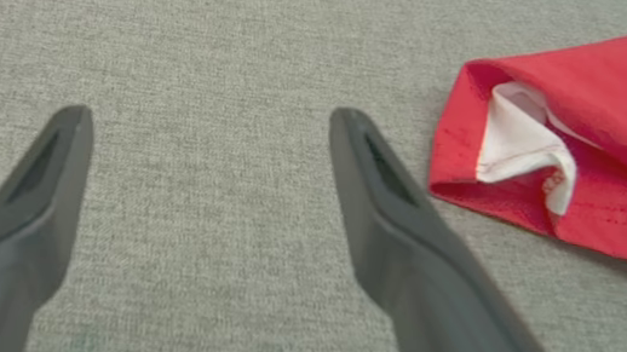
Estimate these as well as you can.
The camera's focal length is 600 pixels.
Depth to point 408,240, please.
Somewhere near 8.3 cm.

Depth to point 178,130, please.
Somewhere near 18.6 cm.

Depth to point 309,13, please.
Somewhere near 24.5 cm.

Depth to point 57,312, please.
Somewhere near 14.3 cm.

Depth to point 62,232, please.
Somewhere near 8.2 cm.

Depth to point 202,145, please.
Somewhere near 18.6 cm.

